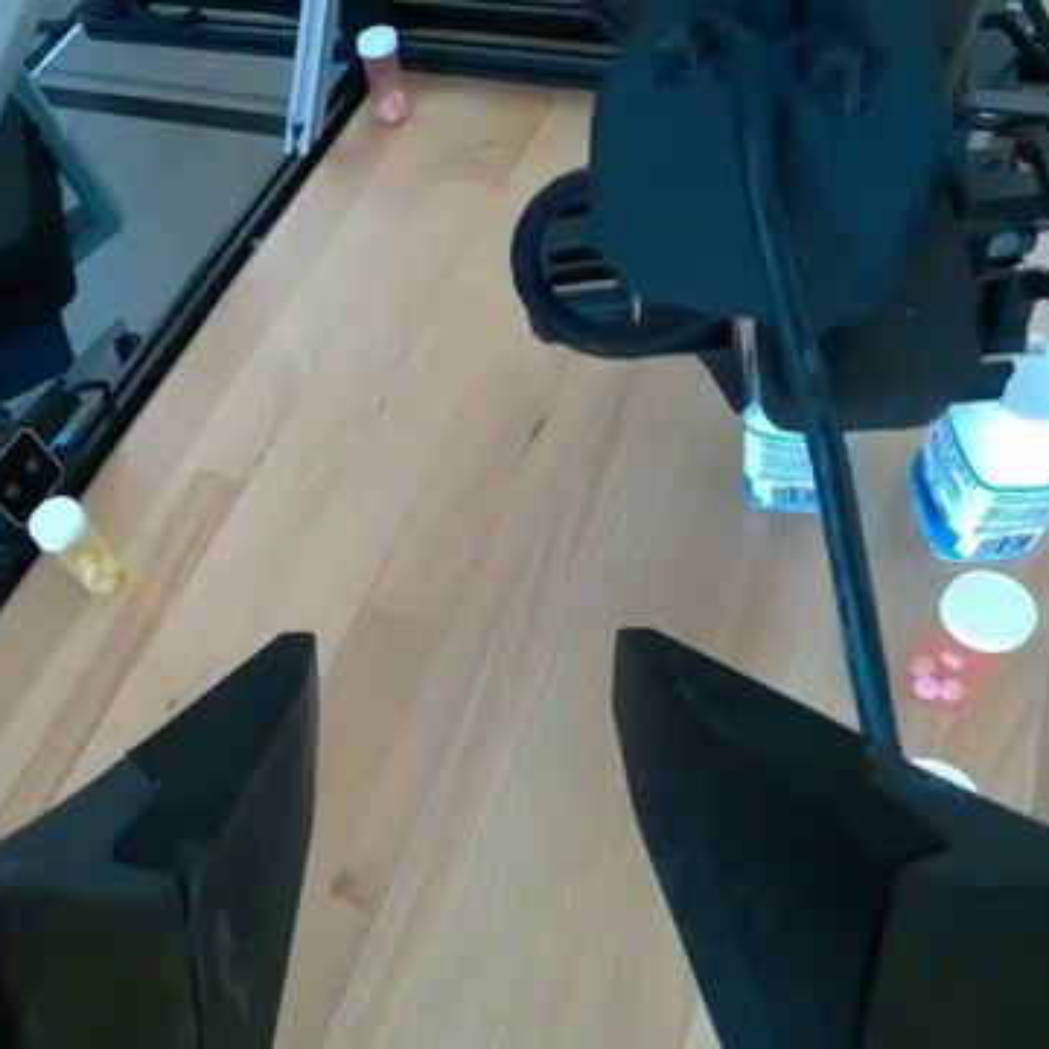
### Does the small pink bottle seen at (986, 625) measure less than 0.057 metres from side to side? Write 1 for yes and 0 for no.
1

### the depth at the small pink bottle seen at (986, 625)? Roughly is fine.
30 centimetres.

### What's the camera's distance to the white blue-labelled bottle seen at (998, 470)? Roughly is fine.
33 centimetres.

